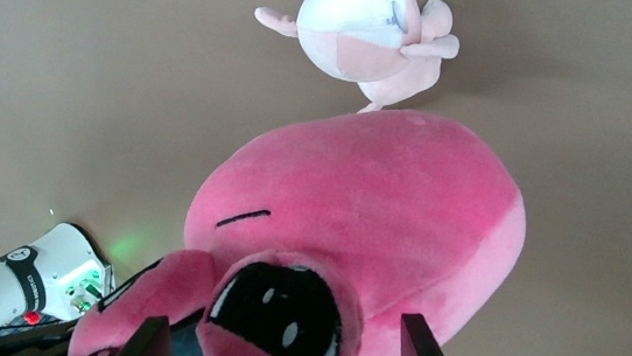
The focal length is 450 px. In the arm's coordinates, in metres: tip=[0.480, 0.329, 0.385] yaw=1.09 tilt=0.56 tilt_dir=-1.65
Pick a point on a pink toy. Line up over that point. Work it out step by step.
Pink toy: pixel (344, 224)
Where the gripper would land: (285, 327)
Gap right in the picture ≈ 0.007 m
Gap up in the picture ≈ 0.027 m
Picture right, in the arm's axes = (cos(yaw), sin(yaw)) = (cos(1.09), sin(1.09)) = (0.462, 0.887)
Picture up, in the arm's axes = (-sin(yaw), cos(yaw)) = (-0.887, 0.462)
Move = gap right × picture right + gap up × picture up = 0.007 × (0.462, 0.887) + 0.027 × (-0.887, 0.462) = (-0.021, 0.019) m
Goal = tip + move = (0.480, 0.329) + (-0.021, 0.019) = (0.459, 0.348) m
Length of the move = √((-0.021)² + 0.019²) = 0.028 m
Lined up before moving (within 0.02 m)? 0.028 ≥ 0.02, so no
